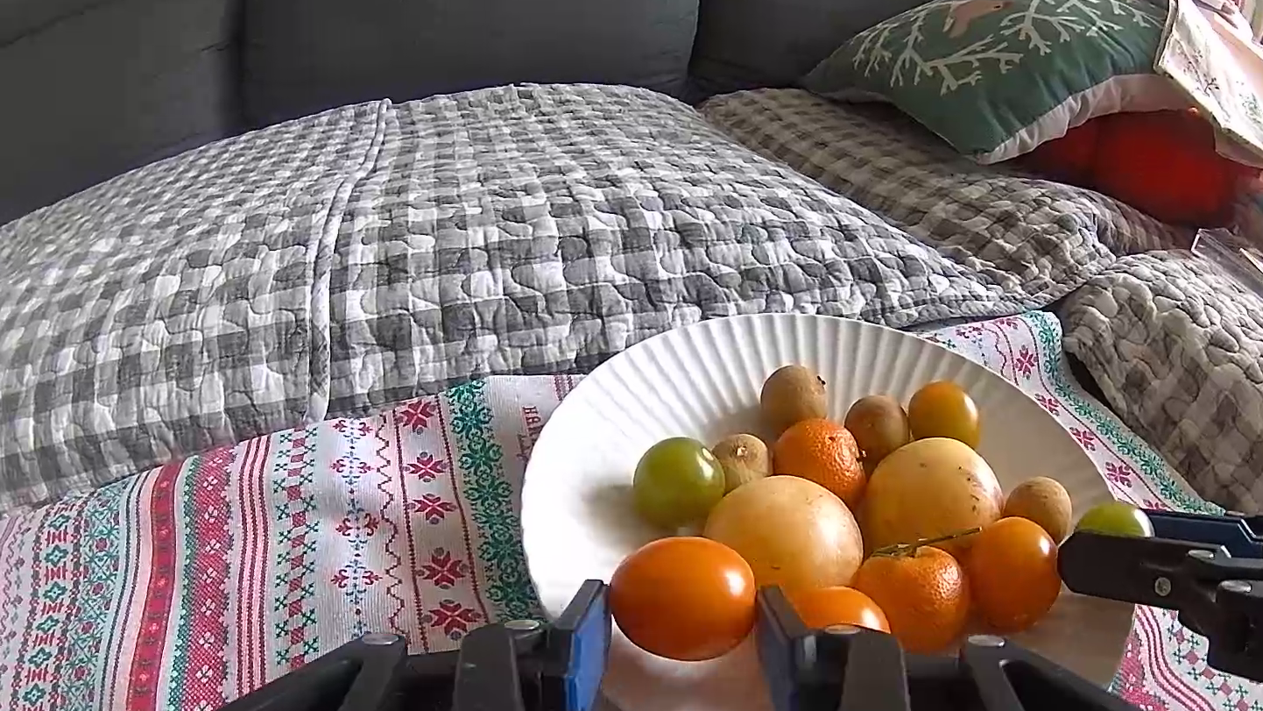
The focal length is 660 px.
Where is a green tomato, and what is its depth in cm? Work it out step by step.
Pixel: (679, 479)
Endpoints: (645, 519), (706, 448)
Apparent size = √((706 − 645)² + (519 − 448)²) = 94 px
Real size ≈ 3.0 cm
Depth = focal length × real size ÷ apparent size = 660 × 3.0 ÷ 94 = 21.1 cm
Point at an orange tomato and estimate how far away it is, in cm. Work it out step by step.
Pixel: (683, 593)
Endpoints: (681, 537), (681, 659)
Apparent size = 659 − 537 = 122 px
Real size ≈ 2.8 cm
Depth = focal length × real size ÷ apparent size = 660 × 2.8 ÷ 122 = 15.1 cm
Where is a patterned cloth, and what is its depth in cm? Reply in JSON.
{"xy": [163, 593], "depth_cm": 19.1}
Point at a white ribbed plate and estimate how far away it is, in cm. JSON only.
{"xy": [693, 380], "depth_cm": 26.2}
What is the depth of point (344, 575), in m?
0.201
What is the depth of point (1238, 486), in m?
0.259
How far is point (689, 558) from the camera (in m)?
0.145
